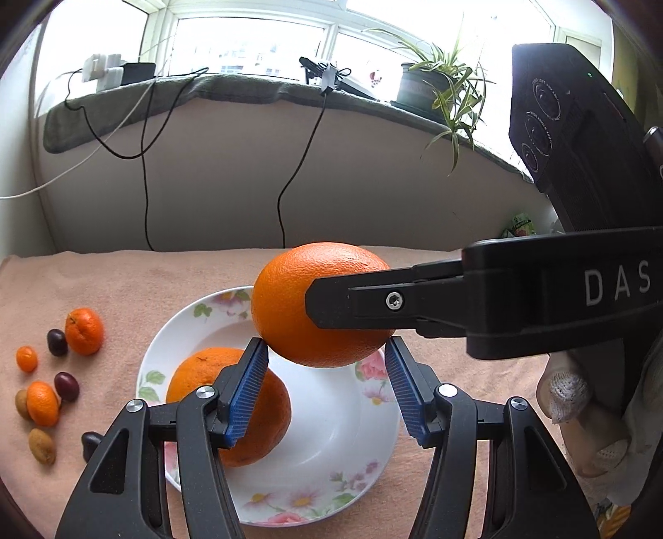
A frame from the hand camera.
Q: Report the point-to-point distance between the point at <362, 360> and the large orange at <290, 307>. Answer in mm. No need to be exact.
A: approx. 107 mm
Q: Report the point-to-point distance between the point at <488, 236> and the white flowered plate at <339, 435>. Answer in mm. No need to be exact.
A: approx. 735 mm
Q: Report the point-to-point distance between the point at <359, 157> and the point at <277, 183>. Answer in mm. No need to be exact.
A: approx. 141 mm
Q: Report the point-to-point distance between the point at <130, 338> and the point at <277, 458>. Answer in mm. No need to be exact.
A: approx. 157 mm
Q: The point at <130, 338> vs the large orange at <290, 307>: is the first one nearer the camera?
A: no
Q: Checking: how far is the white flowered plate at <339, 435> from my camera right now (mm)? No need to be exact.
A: approx. 152 mm
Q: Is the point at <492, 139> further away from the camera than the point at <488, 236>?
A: yes
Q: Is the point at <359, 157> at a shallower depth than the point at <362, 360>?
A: no
